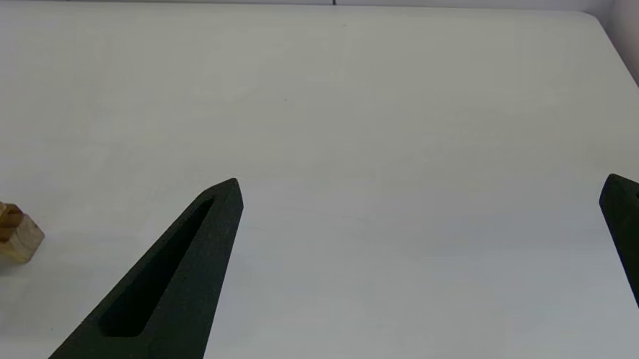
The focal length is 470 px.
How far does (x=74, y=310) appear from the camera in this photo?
14.81 inches

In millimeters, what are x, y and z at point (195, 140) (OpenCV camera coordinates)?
(-130, -41, 523)

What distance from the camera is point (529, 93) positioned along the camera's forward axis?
543 mm

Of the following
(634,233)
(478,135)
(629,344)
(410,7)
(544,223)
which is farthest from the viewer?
(410,7)

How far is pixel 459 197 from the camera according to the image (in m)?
0.429

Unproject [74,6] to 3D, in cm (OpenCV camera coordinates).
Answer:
(-37.7, -26.8, 79.5)

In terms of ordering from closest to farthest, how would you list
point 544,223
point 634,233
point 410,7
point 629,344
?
point 634,233 → point 629,344 → point 544,223 → point 410,7

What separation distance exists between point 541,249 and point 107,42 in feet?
2.059

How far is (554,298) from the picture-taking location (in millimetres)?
341

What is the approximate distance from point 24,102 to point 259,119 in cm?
28.5

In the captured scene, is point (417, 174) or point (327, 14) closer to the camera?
point (417, 174)

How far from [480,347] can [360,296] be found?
98 mm

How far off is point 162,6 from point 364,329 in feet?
2.097

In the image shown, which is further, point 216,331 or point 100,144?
point 100,144

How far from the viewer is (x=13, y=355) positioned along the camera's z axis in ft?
1.158

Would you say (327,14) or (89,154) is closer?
(89,154)

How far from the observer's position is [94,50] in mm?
682

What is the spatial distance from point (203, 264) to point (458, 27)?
2.174 feet

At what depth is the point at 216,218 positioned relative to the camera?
0.110 meters

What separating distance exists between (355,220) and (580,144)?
0.262m

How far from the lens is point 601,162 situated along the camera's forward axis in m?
0.447

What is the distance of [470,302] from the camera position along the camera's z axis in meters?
0.347

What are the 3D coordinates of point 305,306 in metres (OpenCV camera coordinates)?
(-0.010, 0.099, 0.359)
